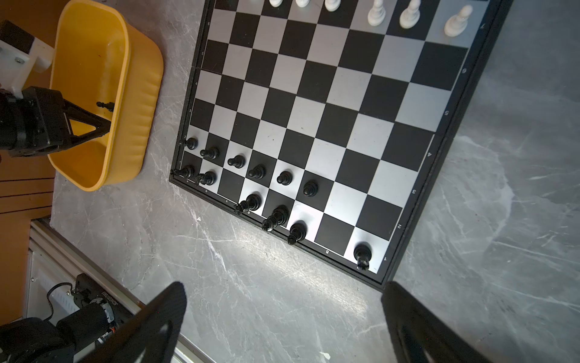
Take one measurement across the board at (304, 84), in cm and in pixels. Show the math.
Physical size ≈ 31.6 cm
Opposite edges: (198, 38), (448, 147)
Apparent size = √((448 − 198)² + (147 − 38)²) = 273 px
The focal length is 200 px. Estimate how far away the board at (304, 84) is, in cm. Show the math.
Depth = focal length × physical size / apparent size = 200 × 31.6 / 273 = 23.2 cm
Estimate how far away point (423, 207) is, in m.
0.197
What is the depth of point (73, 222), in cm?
44.3
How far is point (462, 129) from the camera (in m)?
0.200
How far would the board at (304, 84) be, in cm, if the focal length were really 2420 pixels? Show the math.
Depth = focal length × physical size / apparent size = 2420 × 31.6 / 273 = 280.1 cm
